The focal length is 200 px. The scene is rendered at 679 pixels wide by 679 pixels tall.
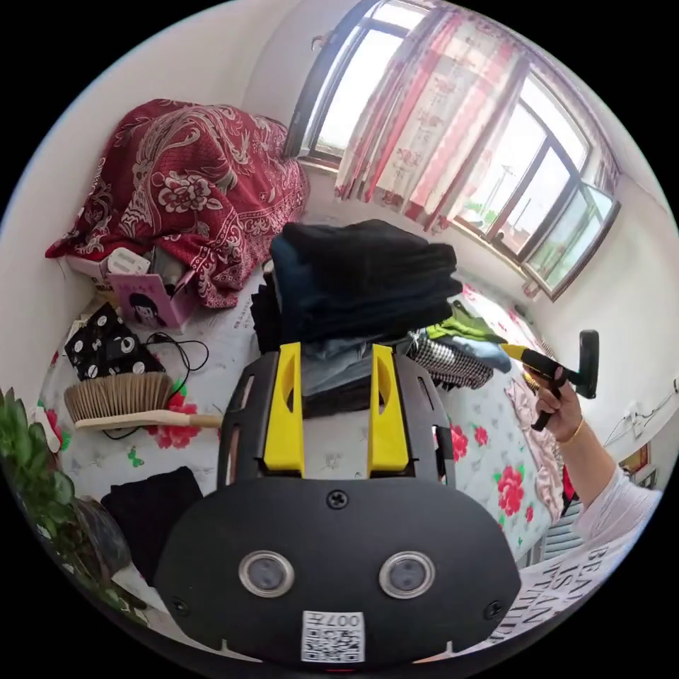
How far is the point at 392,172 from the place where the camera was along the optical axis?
917mm

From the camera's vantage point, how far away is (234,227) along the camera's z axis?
0.458m

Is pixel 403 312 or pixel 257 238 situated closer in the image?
pixel 403 312

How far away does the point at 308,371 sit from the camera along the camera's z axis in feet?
1.229

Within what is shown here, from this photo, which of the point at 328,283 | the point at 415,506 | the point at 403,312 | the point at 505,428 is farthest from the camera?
the point at 505,428

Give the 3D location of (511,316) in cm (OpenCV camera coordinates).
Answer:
(164.7, -27.1, 148.7)

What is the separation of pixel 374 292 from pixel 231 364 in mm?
400

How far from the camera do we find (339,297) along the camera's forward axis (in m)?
0.318

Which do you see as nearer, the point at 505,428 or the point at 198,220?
the point at 198,220

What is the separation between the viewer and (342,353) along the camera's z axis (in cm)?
40.5

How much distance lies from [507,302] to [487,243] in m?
0.793

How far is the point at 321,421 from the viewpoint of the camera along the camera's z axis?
1.537 ft

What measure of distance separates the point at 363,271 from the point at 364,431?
1.313 feet

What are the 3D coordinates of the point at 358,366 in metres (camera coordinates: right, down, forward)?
(0.038, 0.046, 0.432)

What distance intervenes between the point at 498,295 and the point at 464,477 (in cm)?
194.3

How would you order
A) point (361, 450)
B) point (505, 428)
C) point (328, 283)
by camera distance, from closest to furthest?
point (328, 283) < point (361, 450) < point (505, 428)

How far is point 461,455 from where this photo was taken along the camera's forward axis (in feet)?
1.698

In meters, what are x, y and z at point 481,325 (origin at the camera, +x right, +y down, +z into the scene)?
(0.441, -0.062, 0.533)

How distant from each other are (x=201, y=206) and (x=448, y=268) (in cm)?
60.9

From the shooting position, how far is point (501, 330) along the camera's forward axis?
1181mm

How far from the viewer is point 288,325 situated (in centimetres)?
32.9

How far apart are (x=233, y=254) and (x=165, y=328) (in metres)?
0.289

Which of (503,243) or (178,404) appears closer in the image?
(178,404)
